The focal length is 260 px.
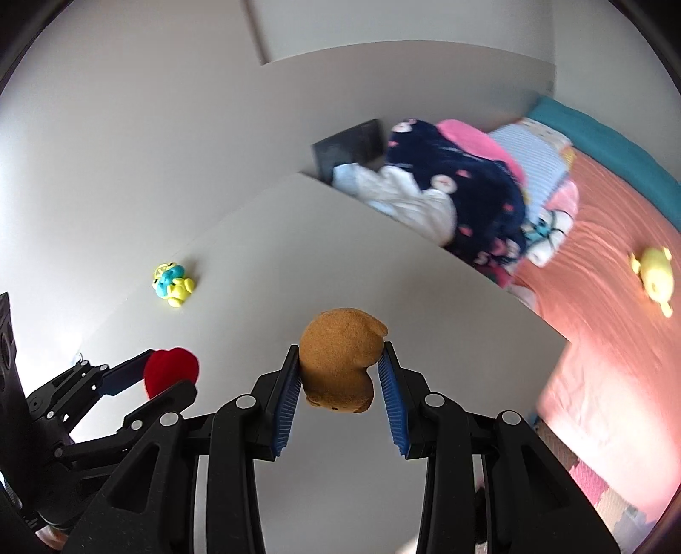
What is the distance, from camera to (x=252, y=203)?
0.419 meters

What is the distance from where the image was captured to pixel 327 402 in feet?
0.345

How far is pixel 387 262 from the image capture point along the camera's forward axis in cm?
28.5

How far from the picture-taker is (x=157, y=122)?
250 mm

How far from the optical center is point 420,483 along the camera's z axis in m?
0.154

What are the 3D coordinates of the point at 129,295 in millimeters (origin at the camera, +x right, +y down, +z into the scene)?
(-377, 16, 356)

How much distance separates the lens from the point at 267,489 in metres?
0.168

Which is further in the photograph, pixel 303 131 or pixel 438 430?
pixel 303 131

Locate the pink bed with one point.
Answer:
(609, 273)

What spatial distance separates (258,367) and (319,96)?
449mm

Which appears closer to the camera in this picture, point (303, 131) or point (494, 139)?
point (303, 131)

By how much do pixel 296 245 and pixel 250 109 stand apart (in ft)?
0.801

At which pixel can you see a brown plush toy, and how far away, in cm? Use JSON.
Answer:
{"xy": [341, 365], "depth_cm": 10.0}

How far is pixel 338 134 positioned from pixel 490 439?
524 millimetres

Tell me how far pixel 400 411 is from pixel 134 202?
0.433 m

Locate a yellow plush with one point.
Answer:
(653, 273)

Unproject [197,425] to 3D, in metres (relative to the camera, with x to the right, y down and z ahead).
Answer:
(-0.048, 0.047, 0.070)

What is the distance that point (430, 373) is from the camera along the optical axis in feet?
0.677

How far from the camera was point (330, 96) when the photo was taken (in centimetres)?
39.2

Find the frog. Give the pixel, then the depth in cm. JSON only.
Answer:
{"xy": [173, 289], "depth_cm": 30.7}

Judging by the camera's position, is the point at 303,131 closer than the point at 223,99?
No
